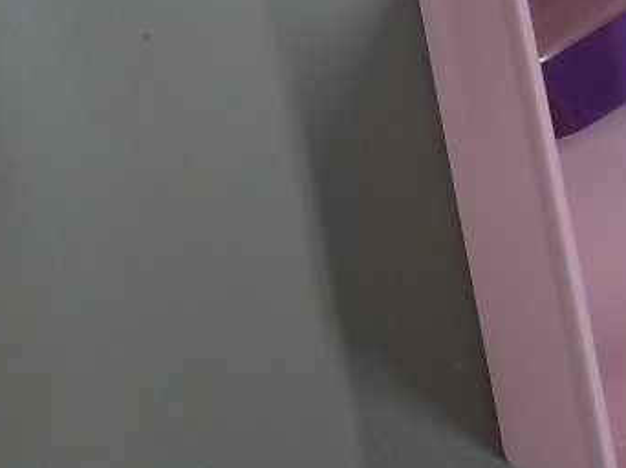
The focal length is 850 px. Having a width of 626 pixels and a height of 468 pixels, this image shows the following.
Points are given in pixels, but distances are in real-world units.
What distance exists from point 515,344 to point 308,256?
8.6 centimetres

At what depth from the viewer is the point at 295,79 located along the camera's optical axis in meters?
0.340

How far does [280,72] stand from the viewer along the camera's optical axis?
0.338 m

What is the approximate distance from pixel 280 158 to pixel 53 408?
0.126 metres

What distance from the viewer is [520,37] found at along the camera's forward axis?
253mm

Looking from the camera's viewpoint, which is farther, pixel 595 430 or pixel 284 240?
pixel 284 240

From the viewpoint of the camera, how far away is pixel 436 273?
34.9 centimetres

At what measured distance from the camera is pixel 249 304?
1.095ft

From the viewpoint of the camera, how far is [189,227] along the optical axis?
1.082ft

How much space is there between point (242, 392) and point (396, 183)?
0.102 meters

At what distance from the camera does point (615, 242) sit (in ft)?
1.195

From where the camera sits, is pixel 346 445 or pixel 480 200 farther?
pixel 346 445

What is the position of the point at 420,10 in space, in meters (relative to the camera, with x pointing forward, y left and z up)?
(0.350, -0.045, 0.094)

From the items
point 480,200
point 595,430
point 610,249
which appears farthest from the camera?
point 610,249

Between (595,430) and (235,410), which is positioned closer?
(595,430)

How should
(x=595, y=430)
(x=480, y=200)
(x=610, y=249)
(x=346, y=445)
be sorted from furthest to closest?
(x=610, y=249), (x=346, y=445), (x=480, y=200), (x=595, y=430)

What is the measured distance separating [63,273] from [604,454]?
197mm

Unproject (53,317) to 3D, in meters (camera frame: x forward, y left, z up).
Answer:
(0.320, 0.096, -0.031)

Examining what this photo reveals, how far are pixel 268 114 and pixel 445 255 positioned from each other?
0.092m

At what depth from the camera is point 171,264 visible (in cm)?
32.8

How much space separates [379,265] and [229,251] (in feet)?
0.199

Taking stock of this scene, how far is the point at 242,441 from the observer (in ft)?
1.089

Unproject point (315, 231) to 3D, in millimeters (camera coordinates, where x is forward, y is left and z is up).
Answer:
(340, -1, 1)
